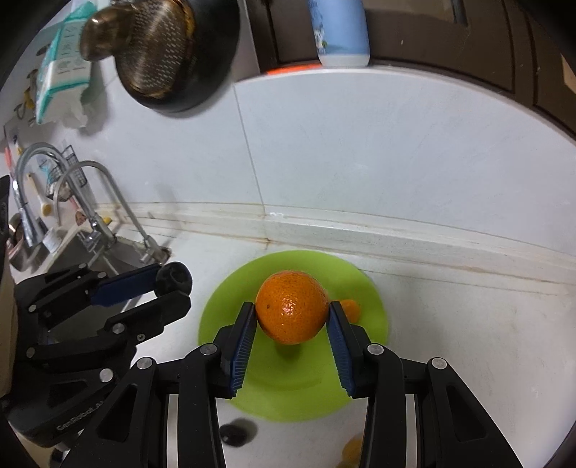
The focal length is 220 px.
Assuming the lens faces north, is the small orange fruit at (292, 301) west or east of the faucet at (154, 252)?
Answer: east
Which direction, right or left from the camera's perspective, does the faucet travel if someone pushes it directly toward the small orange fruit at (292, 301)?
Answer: right
